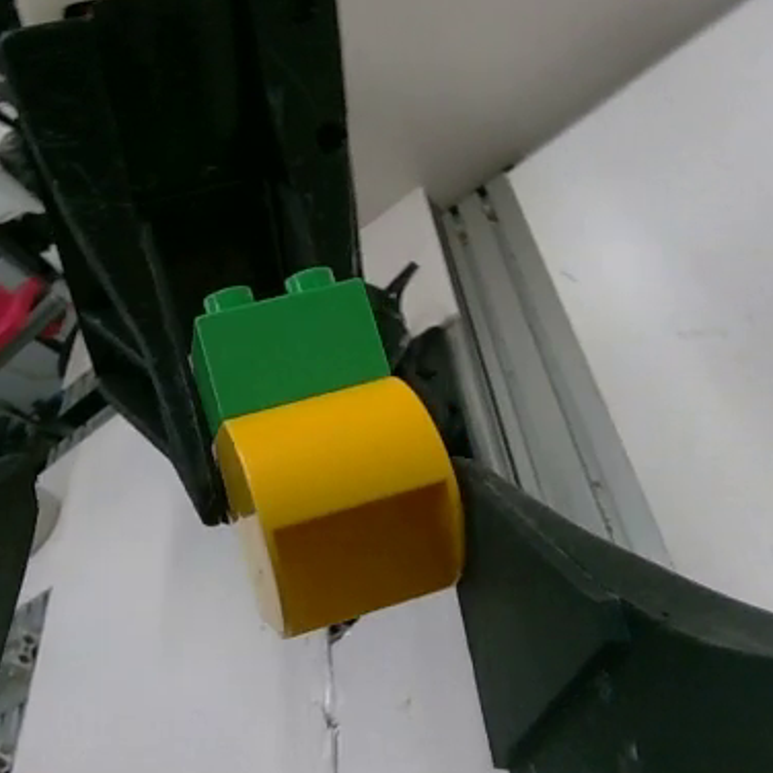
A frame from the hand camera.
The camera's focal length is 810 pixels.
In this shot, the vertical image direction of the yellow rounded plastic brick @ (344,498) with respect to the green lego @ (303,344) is down.
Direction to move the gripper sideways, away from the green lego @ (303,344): left.
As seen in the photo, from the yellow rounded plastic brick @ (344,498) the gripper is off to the left.
